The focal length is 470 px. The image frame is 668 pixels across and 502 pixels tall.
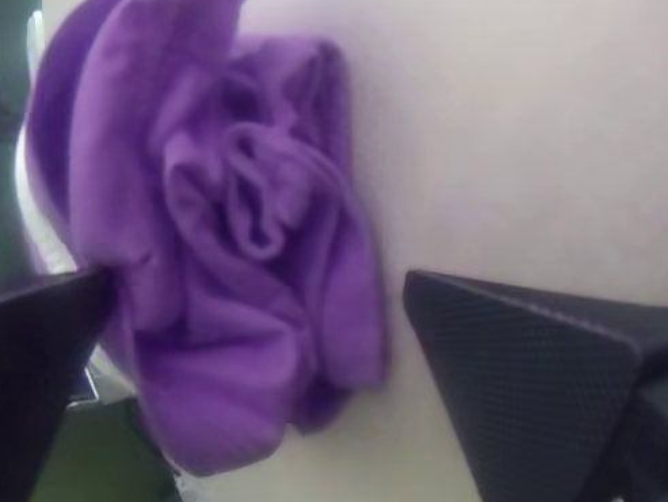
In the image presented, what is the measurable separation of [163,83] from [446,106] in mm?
63

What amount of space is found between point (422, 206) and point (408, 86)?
3.1cm

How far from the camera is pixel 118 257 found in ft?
0.295

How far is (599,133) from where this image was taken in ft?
0.252

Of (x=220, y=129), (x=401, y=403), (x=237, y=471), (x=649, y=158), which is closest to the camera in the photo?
(x=649, y=158)

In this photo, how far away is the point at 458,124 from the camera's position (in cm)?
10.2

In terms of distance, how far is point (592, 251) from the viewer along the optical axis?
0.086m

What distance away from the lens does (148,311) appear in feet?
0.306

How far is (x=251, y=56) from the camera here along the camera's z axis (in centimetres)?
9.5

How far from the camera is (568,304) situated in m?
0.065

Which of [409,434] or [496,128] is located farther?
[409,434]

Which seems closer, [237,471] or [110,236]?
[110,236]

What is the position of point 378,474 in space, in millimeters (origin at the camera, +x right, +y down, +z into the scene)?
(21, 92, 175)

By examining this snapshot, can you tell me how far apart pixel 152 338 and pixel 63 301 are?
0.085ft

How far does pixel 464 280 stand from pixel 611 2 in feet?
0.198

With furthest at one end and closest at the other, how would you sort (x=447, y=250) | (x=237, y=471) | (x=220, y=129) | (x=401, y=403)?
(x=237, y=471) > (x=401, y=403) > (x=447, y=250) > (x=220, y=129)

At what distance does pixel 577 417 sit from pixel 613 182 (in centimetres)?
4.5

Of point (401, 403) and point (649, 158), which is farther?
point (401, 403)

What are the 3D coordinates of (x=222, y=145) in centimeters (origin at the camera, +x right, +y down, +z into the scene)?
(-2.3, -2.1, 9.2)

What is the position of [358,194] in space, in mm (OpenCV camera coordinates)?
(7, -16, 137)

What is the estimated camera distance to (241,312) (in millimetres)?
99

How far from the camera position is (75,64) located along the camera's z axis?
3.33 inches

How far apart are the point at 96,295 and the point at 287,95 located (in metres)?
0.060
